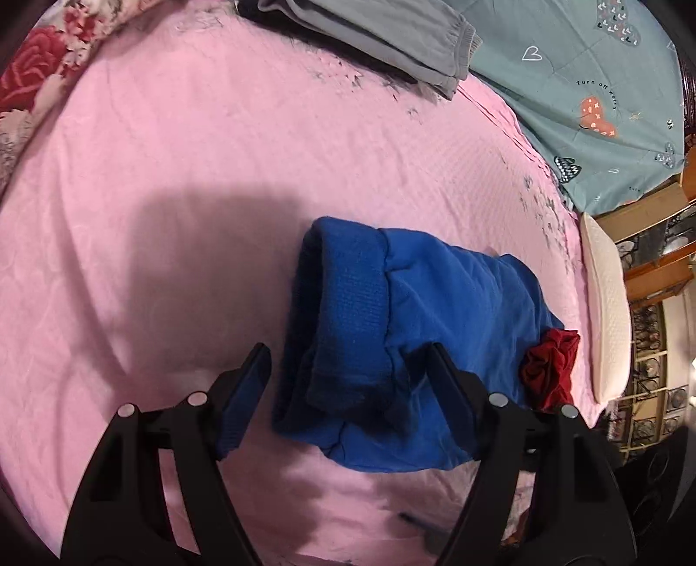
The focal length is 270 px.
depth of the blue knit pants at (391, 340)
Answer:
Approximately 0.109 m
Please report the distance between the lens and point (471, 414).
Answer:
Approximately 0.070 m
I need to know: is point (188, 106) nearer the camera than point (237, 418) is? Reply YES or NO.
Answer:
NO
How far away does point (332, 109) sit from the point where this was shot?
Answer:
Approximately 0.193 m
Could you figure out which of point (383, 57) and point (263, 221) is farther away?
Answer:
Point (383, 57)
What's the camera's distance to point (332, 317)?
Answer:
Approximately 0.103 m
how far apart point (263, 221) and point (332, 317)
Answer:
Approximately 0.073 m
